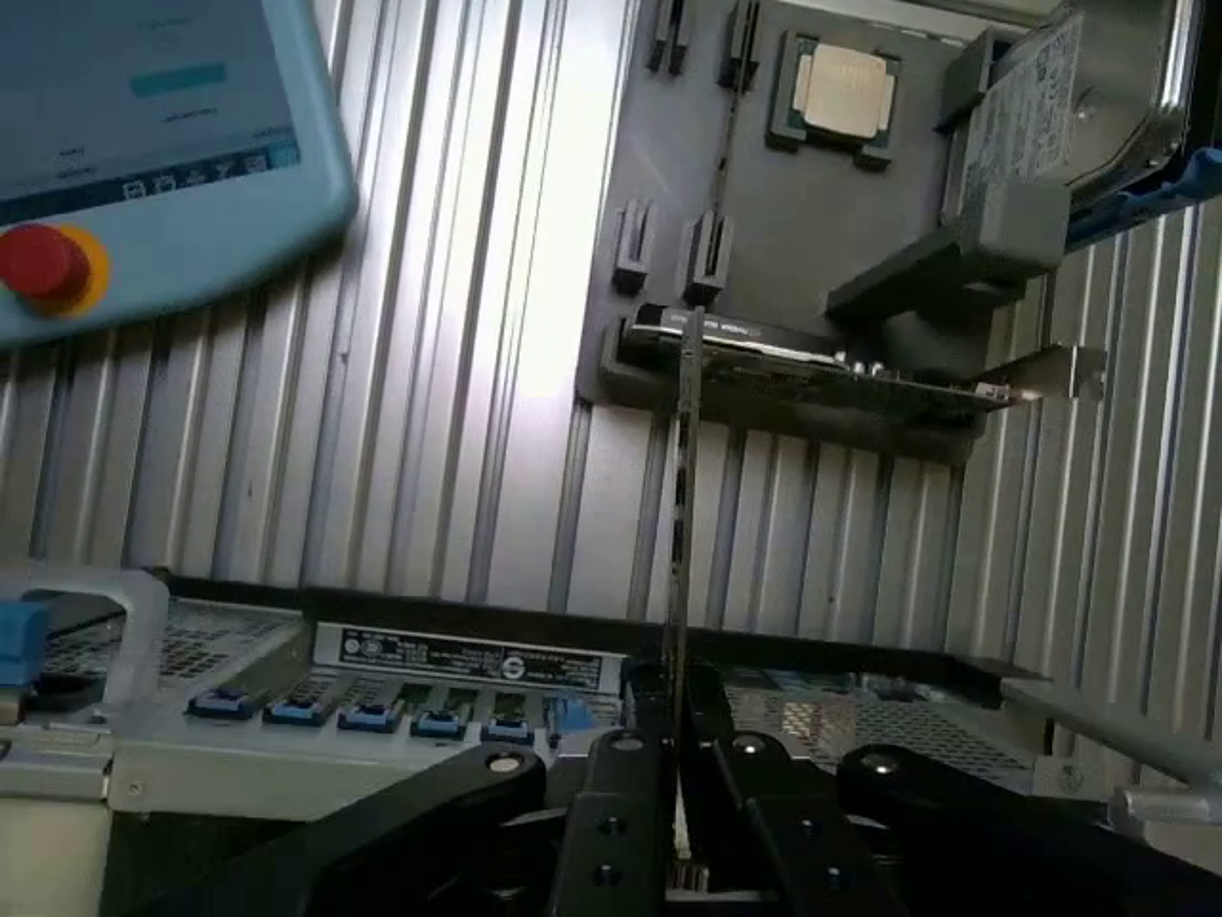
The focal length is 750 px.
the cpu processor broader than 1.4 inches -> yes
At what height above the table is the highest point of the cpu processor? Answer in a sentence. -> Measured up from the table, the highest point of the cpu processor is at 0.9 inches.
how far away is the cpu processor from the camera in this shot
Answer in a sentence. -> From the viewpoint of this photo, the cpu processor is 14.2 inches away.
